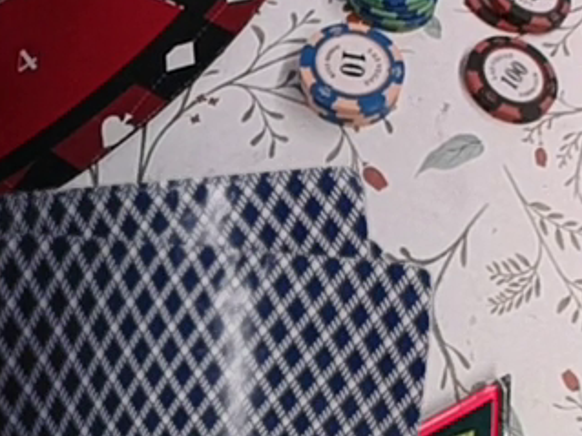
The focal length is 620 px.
From this vantage point, how far off is the point at (424, 119)? Answer in inches. Roughly is fine. Don't use digits.

Nine inches.

Judge whether the point at (502, 201) lies more than 4 inches away from the camera. Yes or no?

Yes.

Of the point at (498, 247) and the point at (201, 394), which is a longer way from the camera?

The point at (498, 247).

How far is the point at (265, 104) from where the picture was taken? Answer in inches. Roughly is fine. Don't use digits.

Nine inches.

How far back is the point at (531, 303) relative to the point at (90, 323), as seen by the camera? Answer in inches. Roughly is fine. Don't use digits.

Six inches.

